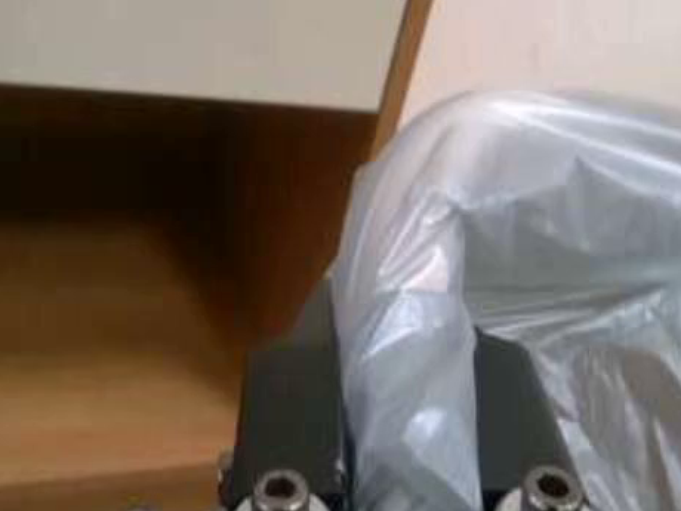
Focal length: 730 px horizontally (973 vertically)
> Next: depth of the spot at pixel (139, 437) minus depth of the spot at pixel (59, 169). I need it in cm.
-14.0
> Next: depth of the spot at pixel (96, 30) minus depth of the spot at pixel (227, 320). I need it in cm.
-26.1
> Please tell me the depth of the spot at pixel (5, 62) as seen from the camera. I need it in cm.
29.6
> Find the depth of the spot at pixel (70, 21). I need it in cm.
29.6
